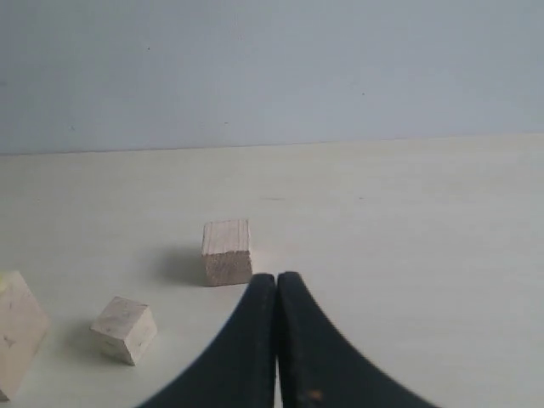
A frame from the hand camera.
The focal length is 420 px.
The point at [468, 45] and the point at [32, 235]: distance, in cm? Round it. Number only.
63
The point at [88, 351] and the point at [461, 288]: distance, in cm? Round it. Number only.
37
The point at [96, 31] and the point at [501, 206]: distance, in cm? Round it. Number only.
58
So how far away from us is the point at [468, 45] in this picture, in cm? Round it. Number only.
57
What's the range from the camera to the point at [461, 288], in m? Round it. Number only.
0.43
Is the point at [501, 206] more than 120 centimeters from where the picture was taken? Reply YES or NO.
NO
